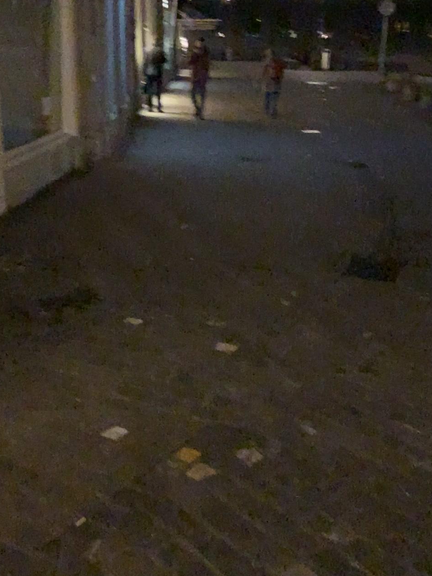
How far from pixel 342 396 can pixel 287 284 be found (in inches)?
70.3

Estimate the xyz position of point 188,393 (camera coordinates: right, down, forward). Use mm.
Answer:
(-115, 445, 3069)

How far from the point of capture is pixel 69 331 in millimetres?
3737

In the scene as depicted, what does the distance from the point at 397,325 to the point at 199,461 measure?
1.90 metres

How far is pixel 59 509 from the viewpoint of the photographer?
2.20m

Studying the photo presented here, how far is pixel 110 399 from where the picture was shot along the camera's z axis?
297 centimetres

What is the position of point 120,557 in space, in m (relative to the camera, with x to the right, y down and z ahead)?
(-0.26, 0.73, 1.98)

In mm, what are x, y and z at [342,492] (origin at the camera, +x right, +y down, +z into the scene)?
(408, 658, 2334)

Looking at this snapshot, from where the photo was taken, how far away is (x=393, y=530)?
215 centimetres

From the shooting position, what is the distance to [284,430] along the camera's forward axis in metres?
2.75

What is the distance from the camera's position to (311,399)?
3038 millimetres

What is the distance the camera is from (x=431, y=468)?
2.50 metres

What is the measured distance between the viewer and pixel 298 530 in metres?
2.13

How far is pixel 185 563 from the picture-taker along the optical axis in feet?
6.43
